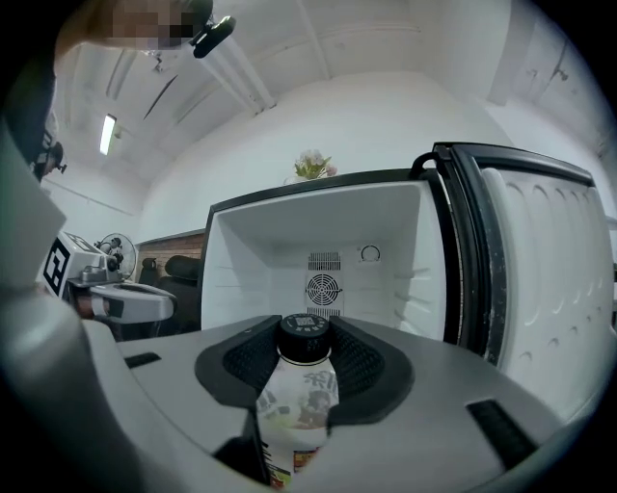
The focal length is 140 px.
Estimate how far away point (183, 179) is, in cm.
154.9
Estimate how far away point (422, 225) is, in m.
0.160
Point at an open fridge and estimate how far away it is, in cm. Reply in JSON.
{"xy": [251, 280], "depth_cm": 36.3}
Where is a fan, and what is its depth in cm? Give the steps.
Location: (323, 287)
Opposite edges: (311, 300), (333, 278)
Size in the image = √((333 − 311)² + (300 − 278)²) = 31 px
Real size ≈ 8.2 cm
Distance from the camera = focal length × real size / size in the image = 140 × 8.2 / 31 = 37.0 cm
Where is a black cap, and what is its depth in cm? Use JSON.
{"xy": [304, 340], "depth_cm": 8.2}
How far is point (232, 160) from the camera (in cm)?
116.1
